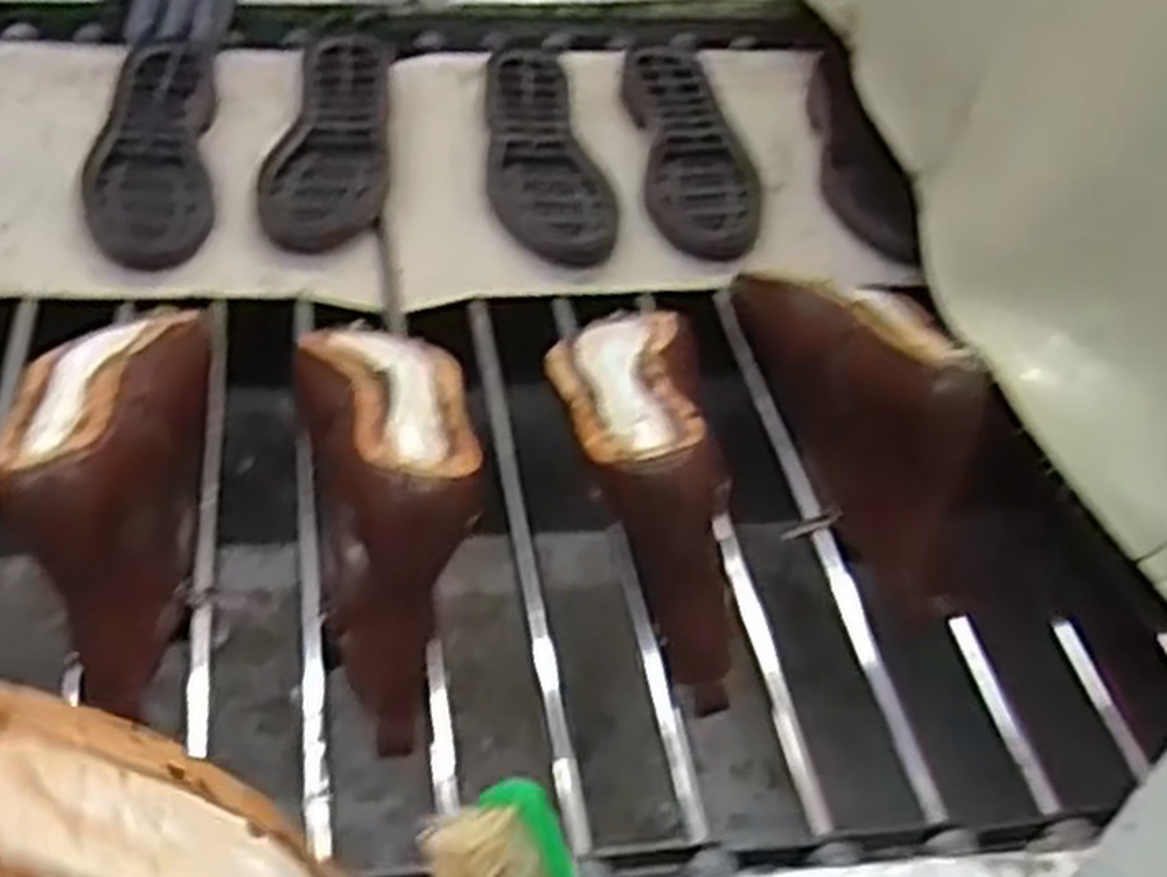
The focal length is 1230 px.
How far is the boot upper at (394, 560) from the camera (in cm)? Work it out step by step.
Opposite edges: (358, 326), (411, 752)
True size ≈ 23.0 cm
Size in pixels = √((411 - 358)² + (752 - 326)²) = 429 px
Depth = focal length · true size / size in pixels = 1230 · 23.0 / 429 = 65.9 cm
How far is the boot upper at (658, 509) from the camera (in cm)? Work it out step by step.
Opposite edges: (571, 335), (726, 708)
True size ≈ 22.5 cm
Size in pixels = √((726 - 571)² + (708 - 335)²) = 404 px
Depth = focal length · true size / size in pixels = 1230 · 22.5 / 404 = 68.5 cm
